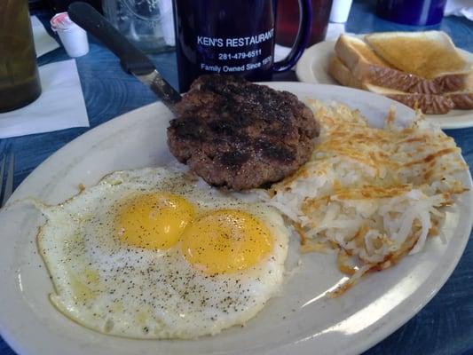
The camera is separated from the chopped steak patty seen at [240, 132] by 18.8 in.
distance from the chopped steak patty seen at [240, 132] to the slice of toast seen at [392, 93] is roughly 6.4 in
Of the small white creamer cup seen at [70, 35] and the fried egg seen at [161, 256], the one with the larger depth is the small white creamer cup.
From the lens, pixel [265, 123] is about 19.1 in away.
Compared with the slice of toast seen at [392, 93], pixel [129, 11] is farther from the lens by 3.8 in.
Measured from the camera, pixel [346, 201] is 17.9 in away.
